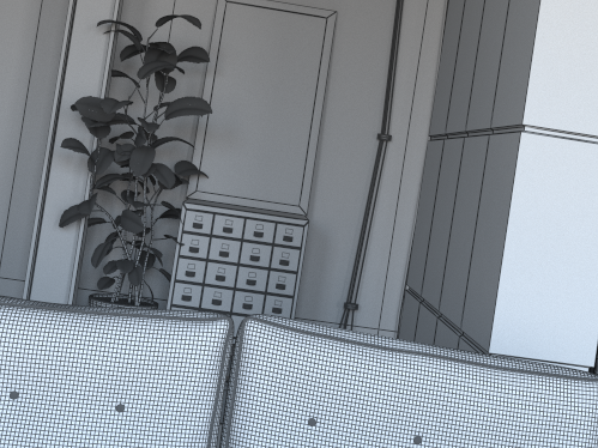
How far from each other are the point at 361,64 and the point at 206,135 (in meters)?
1.18

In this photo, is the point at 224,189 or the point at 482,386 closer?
the point at 482,386

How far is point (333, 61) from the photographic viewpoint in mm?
7289

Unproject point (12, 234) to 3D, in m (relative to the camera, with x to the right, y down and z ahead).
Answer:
(-1.92, 0.06, 7.27)

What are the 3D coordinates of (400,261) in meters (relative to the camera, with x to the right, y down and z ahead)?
(0.71, 0.26, 7.40)

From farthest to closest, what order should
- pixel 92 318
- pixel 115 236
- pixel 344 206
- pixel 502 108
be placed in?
1. pixel 344 206
2. pixel 115 236
3. pixel 502 108
4. pixel 92 318

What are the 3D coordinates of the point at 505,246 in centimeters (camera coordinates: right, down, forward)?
(73, 8, 375)

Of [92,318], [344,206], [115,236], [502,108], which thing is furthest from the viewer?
[344,206]

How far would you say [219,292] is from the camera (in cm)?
668

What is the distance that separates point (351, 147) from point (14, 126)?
227cm

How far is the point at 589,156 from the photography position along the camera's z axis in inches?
147

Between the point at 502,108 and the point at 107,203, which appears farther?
the point at 107,203

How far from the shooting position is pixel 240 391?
9.13 feet

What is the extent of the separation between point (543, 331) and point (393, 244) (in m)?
3.62

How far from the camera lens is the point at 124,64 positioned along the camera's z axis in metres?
7.23

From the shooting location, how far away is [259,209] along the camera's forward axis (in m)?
7.19

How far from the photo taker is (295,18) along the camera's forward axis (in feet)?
23.7

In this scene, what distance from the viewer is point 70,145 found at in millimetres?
6155

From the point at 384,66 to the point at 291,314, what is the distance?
1.87m

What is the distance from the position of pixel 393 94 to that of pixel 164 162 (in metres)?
1.64

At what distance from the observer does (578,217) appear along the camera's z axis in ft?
12.3

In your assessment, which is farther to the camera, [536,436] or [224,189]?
[224,189]

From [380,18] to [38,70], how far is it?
7.69ft
